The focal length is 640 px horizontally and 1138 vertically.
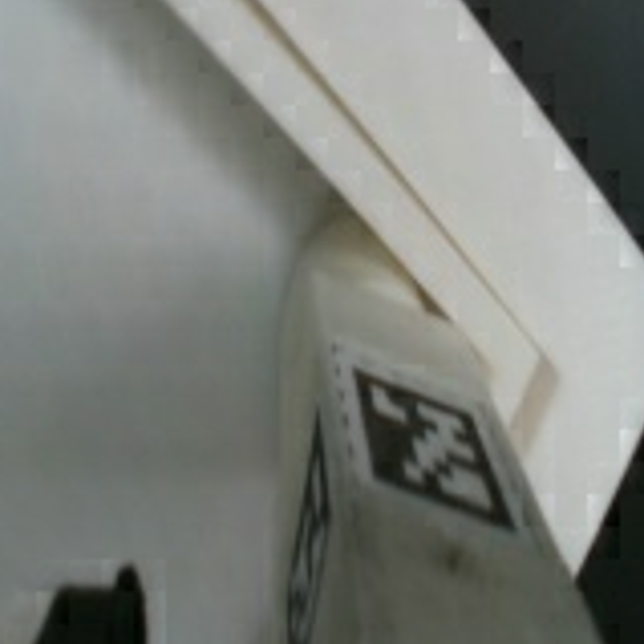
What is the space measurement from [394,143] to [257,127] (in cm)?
3.7

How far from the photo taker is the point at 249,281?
0.474ft

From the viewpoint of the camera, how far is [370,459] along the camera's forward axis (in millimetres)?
82

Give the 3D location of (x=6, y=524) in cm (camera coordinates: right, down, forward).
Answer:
(-7.1, 2.6, 15.1)

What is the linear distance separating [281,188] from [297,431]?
0.04 m

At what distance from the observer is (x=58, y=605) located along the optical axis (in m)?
0.08

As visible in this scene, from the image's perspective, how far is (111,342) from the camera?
0.14 meters

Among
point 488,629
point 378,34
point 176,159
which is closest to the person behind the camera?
point 488,629

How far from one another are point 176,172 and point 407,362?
2.36 inches

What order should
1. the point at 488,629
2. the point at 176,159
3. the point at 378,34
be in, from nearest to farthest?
the point at 488,629, the point at 378,34, the point at 176,159

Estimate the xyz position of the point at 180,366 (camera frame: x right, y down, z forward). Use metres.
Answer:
(-0.032, 0.006, 0.147)

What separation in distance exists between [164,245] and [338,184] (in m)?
0.04

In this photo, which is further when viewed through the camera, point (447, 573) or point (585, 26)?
point (585, 26)

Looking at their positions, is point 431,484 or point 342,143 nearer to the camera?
point 431,484

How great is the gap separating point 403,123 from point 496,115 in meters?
0.02

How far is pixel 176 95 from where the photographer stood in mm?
136

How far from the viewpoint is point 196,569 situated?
15.7cm

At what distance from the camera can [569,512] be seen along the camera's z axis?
0.13 m

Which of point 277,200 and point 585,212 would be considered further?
point 277,200

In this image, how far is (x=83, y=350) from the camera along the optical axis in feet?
0.47

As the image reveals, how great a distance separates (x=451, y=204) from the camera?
117 millimetres

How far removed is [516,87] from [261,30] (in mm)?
46

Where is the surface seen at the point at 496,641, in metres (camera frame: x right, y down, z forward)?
(0.018, 0.019, 0.065)
